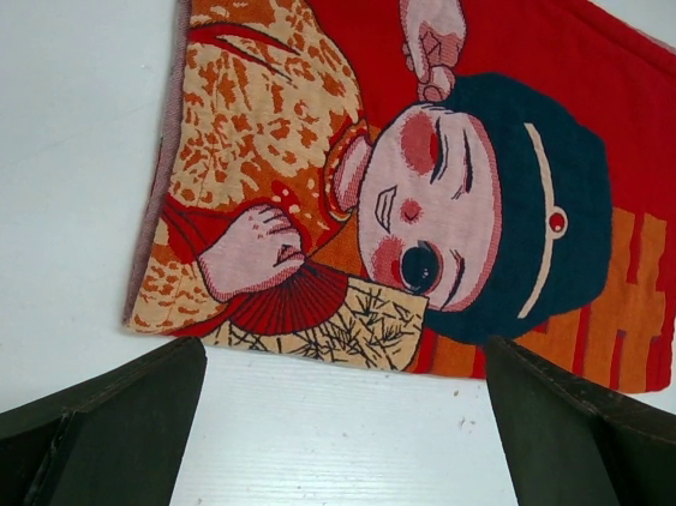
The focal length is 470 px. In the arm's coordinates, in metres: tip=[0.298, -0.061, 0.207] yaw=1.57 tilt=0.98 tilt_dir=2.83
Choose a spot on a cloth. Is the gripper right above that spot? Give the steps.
Cloth: pixel (399, 182)
Going straight down, the gripper lands at: (240, 325)
Offset right in the image ≈ 0.124 m
Offset up in the image ≈ 0.110 m
Image right, in the arm's axes = (cos(yaw), sin(yaw)) = (cos(1.57), sin(1.57)) = (0.001, 1.000)
Image up, in the arm's axes = (-sin(yaw), cos(yaw)) = (-1.000, 0.001)
Move = offset right * image right + offset up * image up = 0.124 * (0.001, 1.000) + 0.110 * (-1.000, 0.001) = (-0.110, 0.124) m
New position = tip + move = (0.298, -0.061) + (-0.110, 0.124) = (0.188, 0.063) m
Length of the move = sqrt((-0.110)^2 + 0.124^2) = 0.166 m
Lined up (within 0.02 m)? 0.166 >= 0.02, so no
